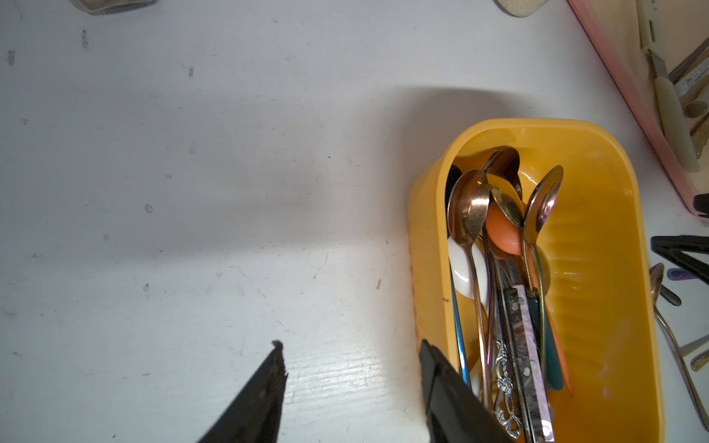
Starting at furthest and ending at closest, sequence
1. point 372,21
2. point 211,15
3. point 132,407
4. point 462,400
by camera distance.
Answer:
point 372,21
point 211,15
point 132,407
point 462,400

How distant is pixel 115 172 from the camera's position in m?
0.16

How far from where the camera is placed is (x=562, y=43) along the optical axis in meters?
0.25

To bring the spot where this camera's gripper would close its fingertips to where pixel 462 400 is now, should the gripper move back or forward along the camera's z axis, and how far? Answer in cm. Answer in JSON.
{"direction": "back", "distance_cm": 2.8}

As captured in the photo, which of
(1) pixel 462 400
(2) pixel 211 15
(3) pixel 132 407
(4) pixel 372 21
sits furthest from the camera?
(4) pixel 372 21

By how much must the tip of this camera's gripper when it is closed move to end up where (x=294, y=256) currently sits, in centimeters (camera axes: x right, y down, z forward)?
(-4.3, -2.3, 8.8)

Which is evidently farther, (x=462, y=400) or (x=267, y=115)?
(x=267, y=115)

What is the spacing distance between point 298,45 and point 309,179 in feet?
0.32

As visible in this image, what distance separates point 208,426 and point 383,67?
0.916ft

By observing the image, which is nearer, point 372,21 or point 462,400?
point 462,400

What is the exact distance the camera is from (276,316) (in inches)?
7.03

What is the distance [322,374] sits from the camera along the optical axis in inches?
7.26

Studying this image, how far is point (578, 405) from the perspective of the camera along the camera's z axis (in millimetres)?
210

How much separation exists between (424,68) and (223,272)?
0.731 ft

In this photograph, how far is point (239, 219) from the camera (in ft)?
0.58

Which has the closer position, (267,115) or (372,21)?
(267,115)

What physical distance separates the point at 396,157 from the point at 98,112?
0.21 metres

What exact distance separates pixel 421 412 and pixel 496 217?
157 mm

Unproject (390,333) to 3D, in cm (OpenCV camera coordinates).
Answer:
(3.0, 8.7, 19.8)

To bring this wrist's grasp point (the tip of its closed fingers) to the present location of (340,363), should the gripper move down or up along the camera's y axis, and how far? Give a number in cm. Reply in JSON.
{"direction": "down", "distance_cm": 5.3}

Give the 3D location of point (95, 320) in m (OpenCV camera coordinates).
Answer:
(-0.160, 0.060, 0.154)

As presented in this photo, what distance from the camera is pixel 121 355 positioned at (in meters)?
0.16

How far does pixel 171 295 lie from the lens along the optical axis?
0.539 feet

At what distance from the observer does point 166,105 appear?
16.9 centimetres

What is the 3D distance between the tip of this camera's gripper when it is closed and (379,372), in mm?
119

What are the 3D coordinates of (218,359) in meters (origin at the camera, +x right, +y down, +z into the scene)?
(-0.091, 0.091, 0.169)

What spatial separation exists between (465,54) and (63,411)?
380 millimetres
